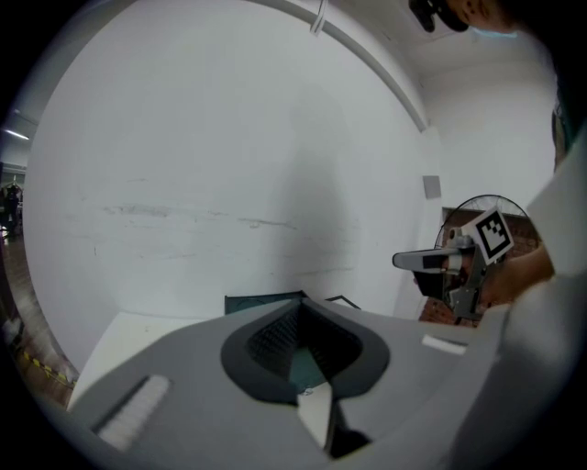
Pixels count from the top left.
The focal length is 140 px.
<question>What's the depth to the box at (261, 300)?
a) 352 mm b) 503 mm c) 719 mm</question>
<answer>a) 352 mm</answer>
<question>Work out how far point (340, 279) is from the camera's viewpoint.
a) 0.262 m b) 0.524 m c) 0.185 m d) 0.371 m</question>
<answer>b) 0.524 m</answer>
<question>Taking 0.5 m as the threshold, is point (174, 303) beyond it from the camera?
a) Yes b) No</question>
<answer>b) No</answer>
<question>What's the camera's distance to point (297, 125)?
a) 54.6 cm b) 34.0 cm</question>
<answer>b) 34.0 cm</answer>
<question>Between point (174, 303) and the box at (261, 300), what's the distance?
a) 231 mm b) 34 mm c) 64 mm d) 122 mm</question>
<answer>a) 231 mm</answer>
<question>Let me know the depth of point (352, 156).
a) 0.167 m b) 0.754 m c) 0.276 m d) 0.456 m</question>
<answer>d) 0.456 m</answer>
